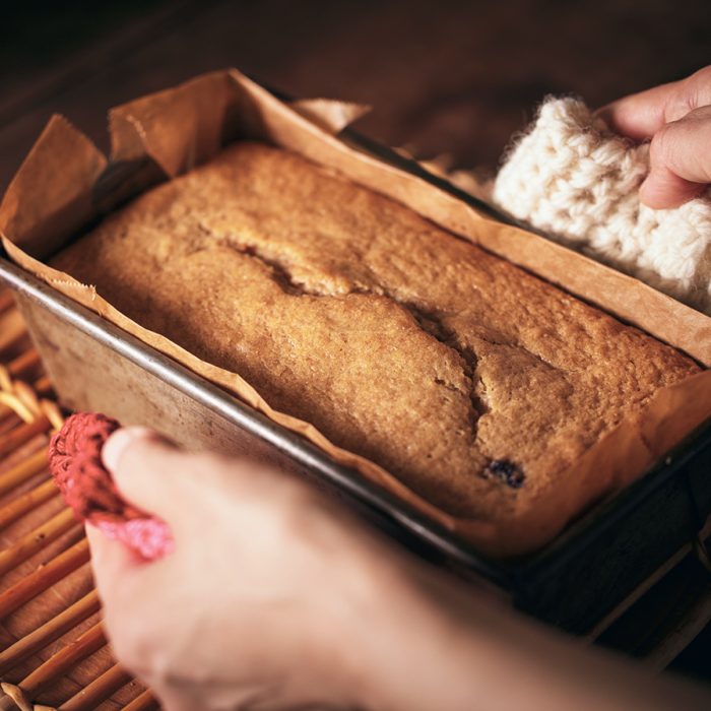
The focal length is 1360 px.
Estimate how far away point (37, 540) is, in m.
0.51
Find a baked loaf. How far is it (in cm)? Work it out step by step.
Location: (374, 325)
Edges: (110, 218), (612, 427)
Span in the image = √((612 - 110)² + (427 - 218)²) = 544 px
Real span ≈ 19.8 cm
Depth = focal length × real span / span in the image = 1360 × 19.8 / 544 = 49.5 cm
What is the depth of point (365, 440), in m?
0.45
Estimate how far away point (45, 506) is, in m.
0.53
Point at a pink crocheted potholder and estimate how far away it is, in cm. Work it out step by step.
Location: (102, 487)
Edges: (61, 429), (152, 560)
Span in the image = √((152 - 61)² + (560 - 429)²) = 160 px
Real span ≈ 4.8 cm
Depth = focal length × real span / span in the image = 1360 × 4.8 / 160 = 40.8 cm
